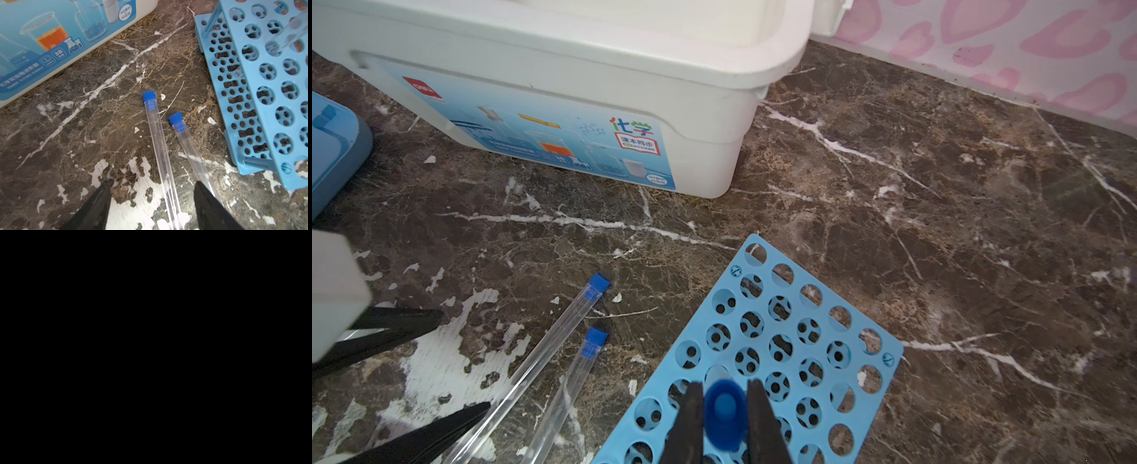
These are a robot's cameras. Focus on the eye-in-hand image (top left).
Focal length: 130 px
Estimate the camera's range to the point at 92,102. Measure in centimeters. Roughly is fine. Around 16 centimeters.
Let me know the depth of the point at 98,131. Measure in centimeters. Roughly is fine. The depth is 16 centimeters.
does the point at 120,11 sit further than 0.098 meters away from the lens Yes.
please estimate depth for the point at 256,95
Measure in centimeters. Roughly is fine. Maybe 11 centimeters.
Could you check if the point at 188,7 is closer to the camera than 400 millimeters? Yes.
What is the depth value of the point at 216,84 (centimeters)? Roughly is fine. I'd say 17 centimeters.
